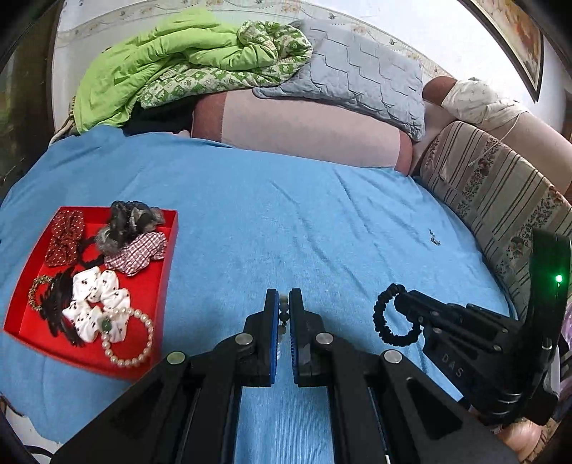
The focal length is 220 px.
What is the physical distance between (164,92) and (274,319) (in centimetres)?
70.7

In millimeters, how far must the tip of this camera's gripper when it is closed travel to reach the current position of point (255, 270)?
170

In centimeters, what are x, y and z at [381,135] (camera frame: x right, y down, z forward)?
(34.4, -36.8, 66.6)

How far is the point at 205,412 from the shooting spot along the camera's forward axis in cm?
3.9

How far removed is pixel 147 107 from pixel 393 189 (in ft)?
2.67

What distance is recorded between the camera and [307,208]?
43.1 cm

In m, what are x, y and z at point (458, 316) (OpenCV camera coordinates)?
(0.147, 0.065, 0.134)

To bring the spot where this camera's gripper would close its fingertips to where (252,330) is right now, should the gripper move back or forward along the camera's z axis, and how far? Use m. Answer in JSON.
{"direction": "back", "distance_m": 0.048}

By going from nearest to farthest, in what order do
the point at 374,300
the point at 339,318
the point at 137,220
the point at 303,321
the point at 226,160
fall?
the point at 303,321 → the point at 137,220 → the point at 339,318 → the point at 374,300 → the point at 226,160

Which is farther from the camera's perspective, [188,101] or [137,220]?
[188,101]

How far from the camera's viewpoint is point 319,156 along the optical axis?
67.2 centimetres

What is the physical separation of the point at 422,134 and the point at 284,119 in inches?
22.51

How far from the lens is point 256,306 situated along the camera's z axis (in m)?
0.25

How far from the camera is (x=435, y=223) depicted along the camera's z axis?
1.736 ft

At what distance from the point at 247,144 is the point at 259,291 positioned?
0.50m

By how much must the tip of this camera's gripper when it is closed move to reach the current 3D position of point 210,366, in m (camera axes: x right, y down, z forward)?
(-0.023, 0.005, -0.072)

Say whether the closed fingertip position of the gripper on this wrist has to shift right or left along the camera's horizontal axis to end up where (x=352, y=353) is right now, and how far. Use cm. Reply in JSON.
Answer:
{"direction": "right", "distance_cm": 2.4}

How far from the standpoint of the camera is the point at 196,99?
0.53 m

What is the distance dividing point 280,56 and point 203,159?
40.0 cm

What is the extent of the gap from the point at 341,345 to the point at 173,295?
0.23 m

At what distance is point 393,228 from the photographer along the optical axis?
0.45 meters

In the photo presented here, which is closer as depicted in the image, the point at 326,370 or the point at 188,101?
the point at 326,370

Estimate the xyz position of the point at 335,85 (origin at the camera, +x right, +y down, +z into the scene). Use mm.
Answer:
(160, -482, 553)

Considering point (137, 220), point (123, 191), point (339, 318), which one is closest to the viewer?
point (137, 220)

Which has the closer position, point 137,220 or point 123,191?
point 137,220

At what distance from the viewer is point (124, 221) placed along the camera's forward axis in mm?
207

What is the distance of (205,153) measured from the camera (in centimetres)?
51.5
